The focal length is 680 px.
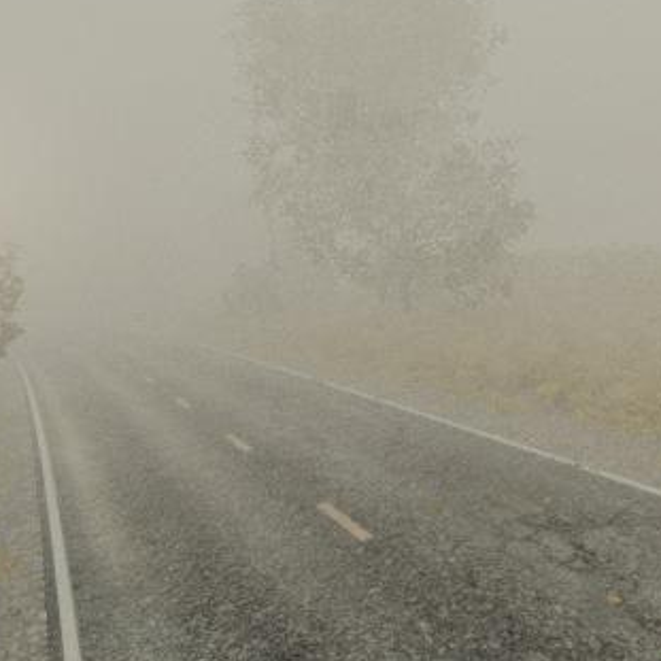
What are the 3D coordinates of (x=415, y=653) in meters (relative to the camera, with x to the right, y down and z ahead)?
(0.77, 2.94, 6.54)

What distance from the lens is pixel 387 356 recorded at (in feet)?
71.9

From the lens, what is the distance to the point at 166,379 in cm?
2270

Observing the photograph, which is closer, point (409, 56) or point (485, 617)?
point (485, 617)

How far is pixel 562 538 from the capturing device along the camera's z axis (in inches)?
323

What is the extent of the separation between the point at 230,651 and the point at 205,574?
1782 mm

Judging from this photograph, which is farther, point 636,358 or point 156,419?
point 156,419

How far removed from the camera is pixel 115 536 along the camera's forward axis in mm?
10565

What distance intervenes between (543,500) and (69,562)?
265 inches

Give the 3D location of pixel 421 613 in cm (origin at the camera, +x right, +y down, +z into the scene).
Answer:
(91, 282, 715)

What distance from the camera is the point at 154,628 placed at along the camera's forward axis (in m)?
7.84

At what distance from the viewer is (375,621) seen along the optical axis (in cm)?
715

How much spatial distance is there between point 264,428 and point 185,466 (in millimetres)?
2214

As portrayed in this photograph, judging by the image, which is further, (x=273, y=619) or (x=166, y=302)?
(x=166, y=302)

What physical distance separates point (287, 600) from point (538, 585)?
8.86 feet

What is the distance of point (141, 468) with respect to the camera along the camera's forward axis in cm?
1360

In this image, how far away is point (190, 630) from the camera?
7650 millimetres

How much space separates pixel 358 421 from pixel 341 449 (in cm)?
177

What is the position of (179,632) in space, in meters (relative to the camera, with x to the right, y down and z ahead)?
(-1.66, 3.25, 7.65)

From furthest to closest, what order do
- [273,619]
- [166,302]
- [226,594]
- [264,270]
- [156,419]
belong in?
[166,302], [264,270], [156,419], [226,594], [273,619]

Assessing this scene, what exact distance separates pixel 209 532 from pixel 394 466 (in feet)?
10.4

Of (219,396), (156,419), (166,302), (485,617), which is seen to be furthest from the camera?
(166,302)
